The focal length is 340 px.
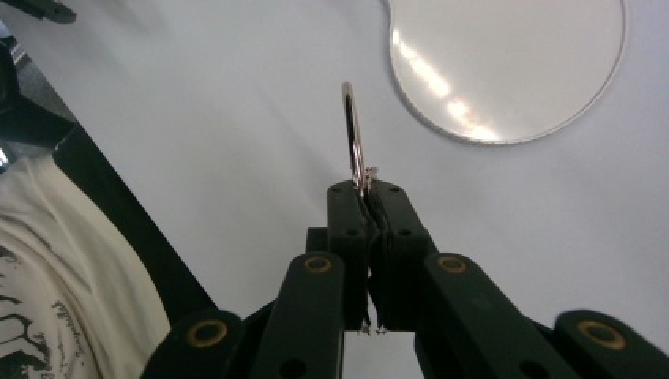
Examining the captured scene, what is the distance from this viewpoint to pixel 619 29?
25.4 centimetres

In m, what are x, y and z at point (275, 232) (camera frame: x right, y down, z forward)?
(-0.053, 0.039, 0.309)

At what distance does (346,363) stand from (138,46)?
0.355 m

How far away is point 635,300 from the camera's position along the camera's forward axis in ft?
0.859

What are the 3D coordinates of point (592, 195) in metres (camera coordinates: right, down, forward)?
(0.201, 0.005, 0.264)

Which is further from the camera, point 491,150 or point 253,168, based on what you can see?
point 253,168

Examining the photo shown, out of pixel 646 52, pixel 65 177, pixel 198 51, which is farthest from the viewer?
pixel 65 177

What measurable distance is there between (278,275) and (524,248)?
20.9 cm

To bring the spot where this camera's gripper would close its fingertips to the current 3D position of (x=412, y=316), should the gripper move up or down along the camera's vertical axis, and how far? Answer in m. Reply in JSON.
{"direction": "down", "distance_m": 0.024}

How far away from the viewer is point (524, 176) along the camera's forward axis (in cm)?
27.2

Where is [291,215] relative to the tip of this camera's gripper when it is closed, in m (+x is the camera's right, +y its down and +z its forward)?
(-0.047, 0.017, 0.194)

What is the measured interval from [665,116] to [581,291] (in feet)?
0.476

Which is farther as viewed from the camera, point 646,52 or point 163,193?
point 163,193

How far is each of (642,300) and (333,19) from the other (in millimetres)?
333

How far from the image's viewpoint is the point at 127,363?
371mm

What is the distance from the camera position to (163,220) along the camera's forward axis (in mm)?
329

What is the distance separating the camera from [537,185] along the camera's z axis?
271mm

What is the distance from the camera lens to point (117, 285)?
39.4 cm

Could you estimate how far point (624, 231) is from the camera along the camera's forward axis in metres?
0.261

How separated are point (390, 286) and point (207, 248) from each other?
0.905 ft

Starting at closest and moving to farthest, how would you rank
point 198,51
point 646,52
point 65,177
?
point 646,52
point 198,51
point 65,177

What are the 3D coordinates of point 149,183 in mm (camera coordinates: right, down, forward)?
(-179, -5, 332)

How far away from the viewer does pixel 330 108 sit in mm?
298

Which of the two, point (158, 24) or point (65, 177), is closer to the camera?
point (158, 24)

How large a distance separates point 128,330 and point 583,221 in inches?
18.11

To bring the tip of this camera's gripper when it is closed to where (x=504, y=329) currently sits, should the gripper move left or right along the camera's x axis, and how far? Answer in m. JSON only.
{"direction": "right", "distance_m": 0.018}

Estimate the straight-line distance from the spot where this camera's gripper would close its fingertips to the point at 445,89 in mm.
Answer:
198
